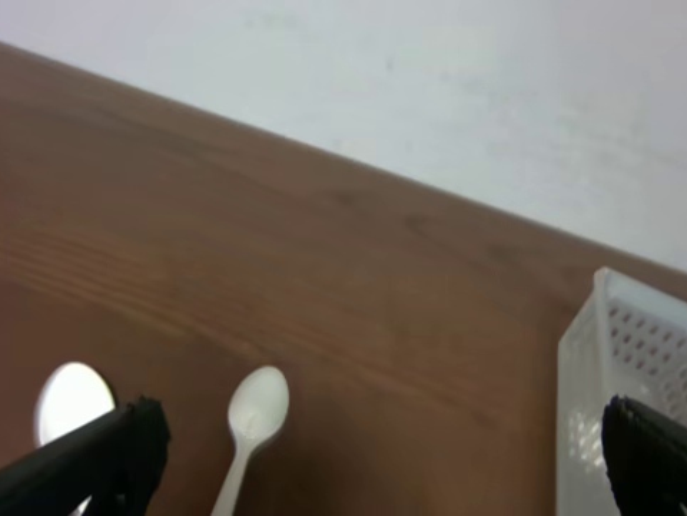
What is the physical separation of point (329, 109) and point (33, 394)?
0.425m

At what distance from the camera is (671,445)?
70 millimetres

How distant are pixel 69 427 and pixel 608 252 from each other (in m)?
0.634

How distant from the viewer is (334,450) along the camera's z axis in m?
0.310

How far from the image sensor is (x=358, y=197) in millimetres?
554

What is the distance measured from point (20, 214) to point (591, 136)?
23.18 inches

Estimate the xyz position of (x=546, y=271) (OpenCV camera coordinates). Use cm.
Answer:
(24.4, 1.6, 54.0)

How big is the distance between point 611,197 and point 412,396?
0.413 meters

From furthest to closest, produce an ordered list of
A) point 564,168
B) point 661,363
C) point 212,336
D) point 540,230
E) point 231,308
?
point 540,230 → point 564,168 → point 661,363 → point 231,308 → point 212,336

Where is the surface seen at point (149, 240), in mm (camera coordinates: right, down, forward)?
(-166, -15, 414)

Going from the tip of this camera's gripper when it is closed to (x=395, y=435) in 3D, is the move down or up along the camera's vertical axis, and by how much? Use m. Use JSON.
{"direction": "down", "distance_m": 0.092}

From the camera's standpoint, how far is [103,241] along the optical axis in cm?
39.9

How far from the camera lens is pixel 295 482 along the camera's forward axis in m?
0.288

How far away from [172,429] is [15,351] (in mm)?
113

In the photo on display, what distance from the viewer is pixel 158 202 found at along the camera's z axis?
17.82 inches

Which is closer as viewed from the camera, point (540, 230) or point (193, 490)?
point (193, 490)

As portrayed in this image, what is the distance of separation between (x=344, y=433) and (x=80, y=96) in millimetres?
493

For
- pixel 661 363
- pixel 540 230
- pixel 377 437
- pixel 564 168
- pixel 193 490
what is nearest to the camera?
pixel 193 490

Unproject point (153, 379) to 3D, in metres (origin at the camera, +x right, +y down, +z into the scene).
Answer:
(-0.125, 0.080, 0.318)

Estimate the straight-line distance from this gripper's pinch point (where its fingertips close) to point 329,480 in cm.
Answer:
22.5

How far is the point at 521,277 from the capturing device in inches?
20.32

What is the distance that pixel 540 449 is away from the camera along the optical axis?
0.348 metres

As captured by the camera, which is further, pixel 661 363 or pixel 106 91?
pixel 106 91

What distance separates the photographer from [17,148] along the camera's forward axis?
0.462 m

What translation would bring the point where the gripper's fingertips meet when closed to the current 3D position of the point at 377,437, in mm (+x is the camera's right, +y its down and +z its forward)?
(17, 92, 229)

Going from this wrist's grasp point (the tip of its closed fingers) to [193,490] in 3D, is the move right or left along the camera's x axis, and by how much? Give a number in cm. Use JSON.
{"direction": "left", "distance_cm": 9.2}
